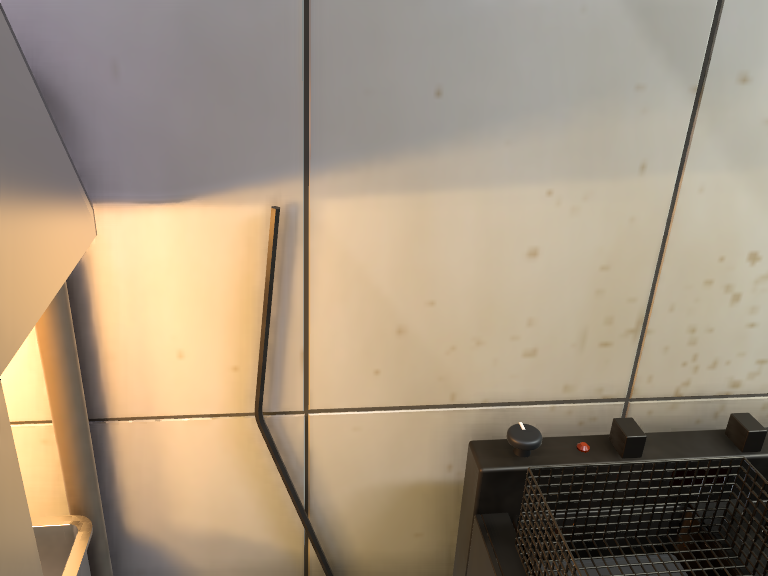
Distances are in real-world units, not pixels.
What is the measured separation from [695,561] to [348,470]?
1.051 feet

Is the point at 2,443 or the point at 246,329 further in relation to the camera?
the point at 246,329

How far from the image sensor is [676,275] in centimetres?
64.0

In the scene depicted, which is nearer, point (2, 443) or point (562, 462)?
point (2, 443)

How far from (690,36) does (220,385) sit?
49.2 centimetres

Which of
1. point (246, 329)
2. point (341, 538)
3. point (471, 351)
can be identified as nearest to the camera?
point (246, 329)

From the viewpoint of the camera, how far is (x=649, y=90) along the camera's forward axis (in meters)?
0.562

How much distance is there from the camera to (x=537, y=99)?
21.78 inches

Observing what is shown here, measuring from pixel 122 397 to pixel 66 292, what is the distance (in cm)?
11.6

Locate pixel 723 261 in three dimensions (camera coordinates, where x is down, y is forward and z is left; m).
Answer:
(-0.025, 0.641, -0.315)

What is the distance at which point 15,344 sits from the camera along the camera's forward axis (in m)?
0.354

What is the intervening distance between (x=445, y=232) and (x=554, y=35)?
0.177 meters

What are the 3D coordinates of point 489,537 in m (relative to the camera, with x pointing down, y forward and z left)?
(0.219, 0.606, -0.093)

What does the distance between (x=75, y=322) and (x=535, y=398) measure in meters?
0.428

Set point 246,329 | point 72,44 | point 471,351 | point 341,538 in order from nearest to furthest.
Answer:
point 72,44 → point 246,329 → point 471,351 → point 341,538

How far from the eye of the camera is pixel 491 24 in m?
0.524

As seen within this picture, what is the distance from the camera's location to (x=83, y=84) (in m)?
0.504

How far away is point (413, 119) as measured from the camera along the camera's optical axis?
21.53 inches

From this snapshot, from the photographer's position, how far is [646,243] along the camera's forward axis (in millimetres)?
622

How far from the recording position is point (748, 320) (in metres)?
0.673

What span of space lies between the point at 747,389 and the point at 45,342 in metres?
0.666

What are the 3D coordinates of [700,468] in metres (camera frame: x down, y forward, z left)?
(0.153, 0.586, -0.268)

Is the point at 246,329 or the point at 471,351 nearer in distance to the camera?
the point at 246,329
